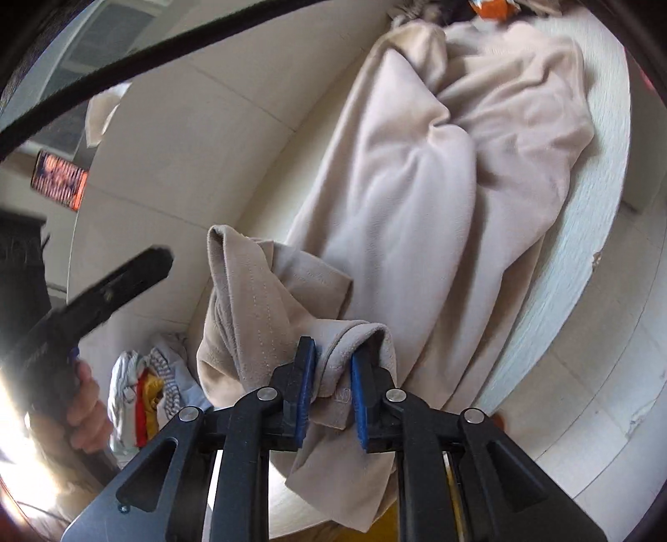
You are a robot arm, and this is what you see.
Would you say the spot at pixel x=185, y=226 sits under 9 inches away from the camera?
no

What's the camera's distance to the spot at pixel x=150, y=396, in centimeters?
30.4 centimeters.

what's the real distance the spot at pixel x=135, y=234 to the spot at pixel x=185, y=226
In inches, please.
Around 3.3 inches.

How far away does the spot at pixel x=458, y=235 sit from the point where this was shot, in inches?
4.9 inches, roughly.

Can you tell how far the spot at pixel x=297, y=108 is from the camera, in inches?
Roughly 12.4 inches from the viewpoint.

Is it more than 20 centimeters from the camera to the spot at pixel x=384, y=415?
no

